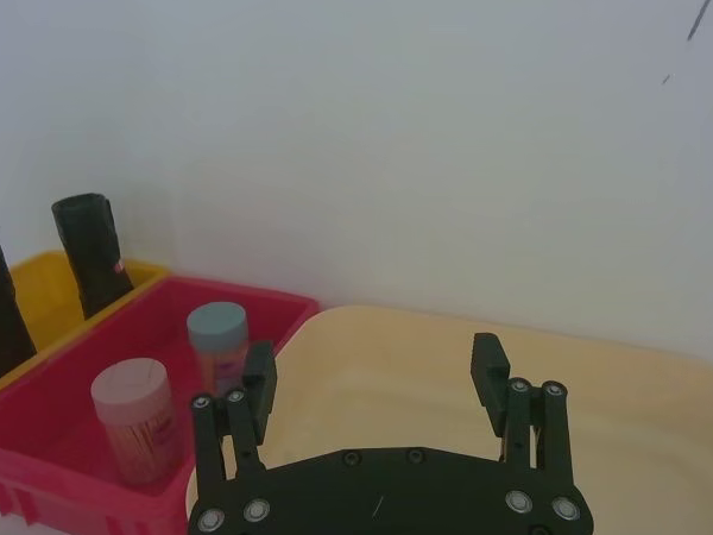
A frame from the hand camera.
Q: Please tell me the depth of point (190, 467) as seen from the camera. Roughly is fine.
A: About 0.27 metres.
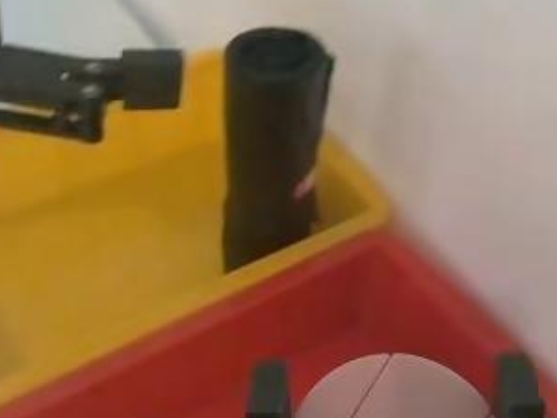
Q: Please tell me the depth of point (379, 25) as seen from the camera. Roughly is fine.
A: About 0.36 metres.
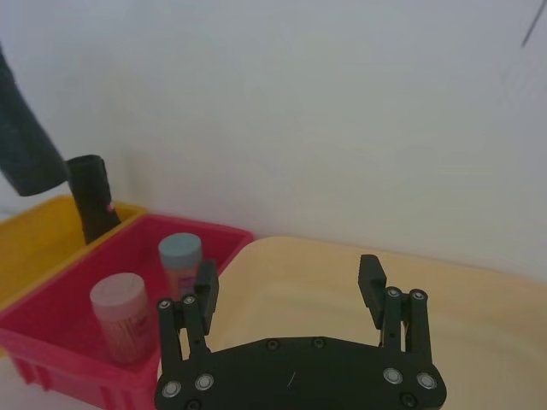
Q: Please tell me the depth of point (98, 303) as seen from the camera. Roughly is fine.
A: About 0.31 metres.
